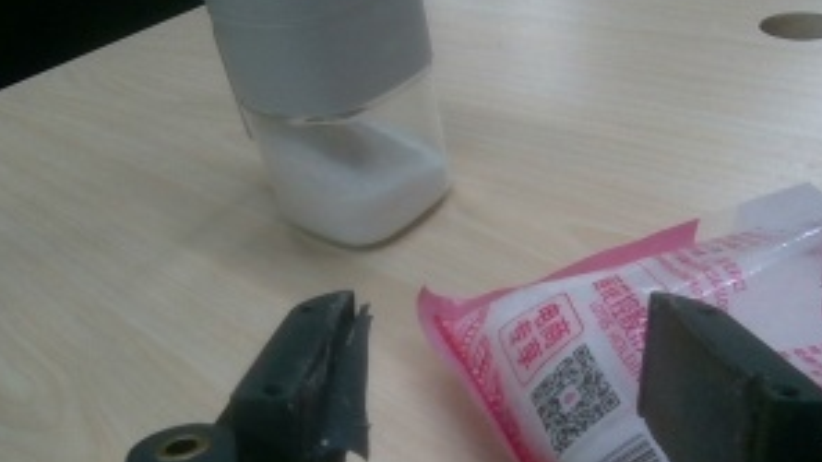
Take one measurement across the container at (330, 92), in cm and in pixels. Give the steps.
True size: about 8.3 cm
Edges: (239, 110), (430, 82)
Size in the image = sqrt((430 - 239)^2 + (110 - 82)^2) = 193 px
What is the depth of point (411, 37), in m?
0.24
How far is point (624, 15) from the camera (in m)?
0.45
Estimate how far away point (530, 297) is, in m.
0.18
